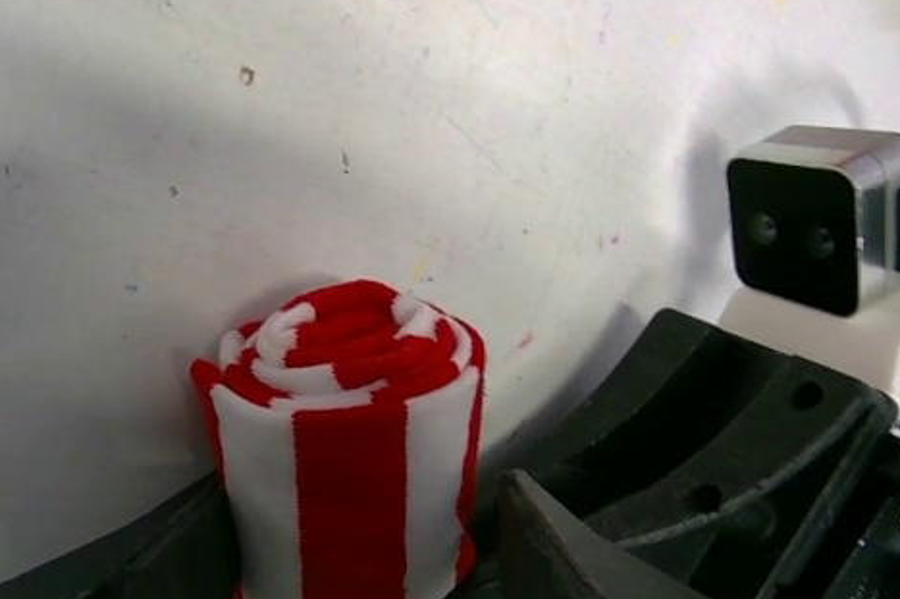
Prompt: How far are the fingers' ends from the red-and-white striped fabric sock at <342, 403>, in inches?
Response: It's 1.3 inches.

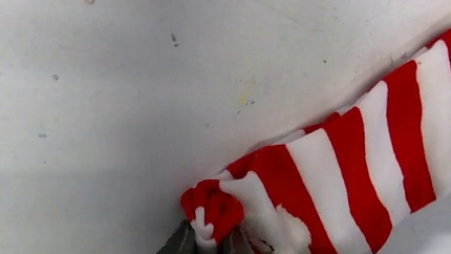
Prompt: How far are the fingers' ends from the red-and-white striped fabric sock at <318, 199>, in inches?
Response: It's 1.8 inches.

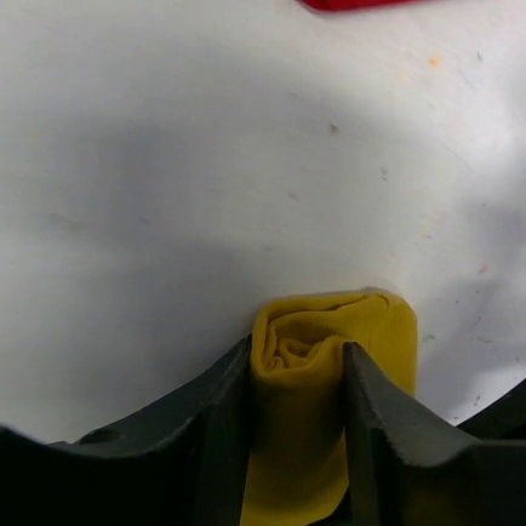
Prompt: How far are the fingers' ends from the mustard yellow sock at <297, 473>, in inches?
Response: It's 1.4 inches.

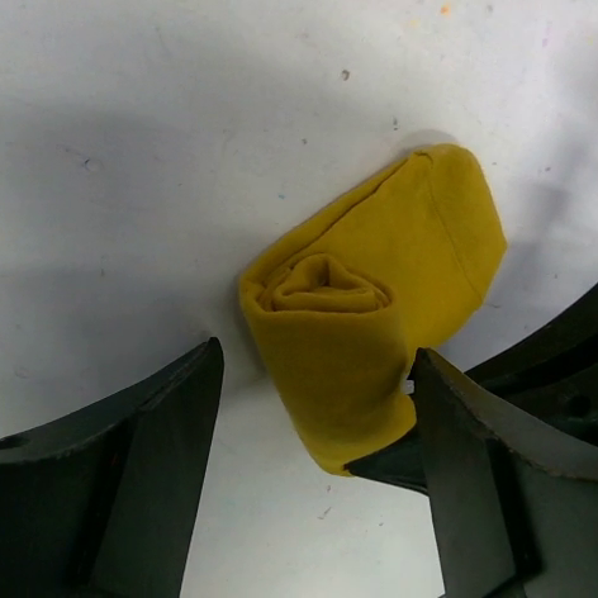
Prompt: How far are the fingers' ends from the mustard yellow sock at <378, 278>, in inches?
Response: It's 1.4 inches.

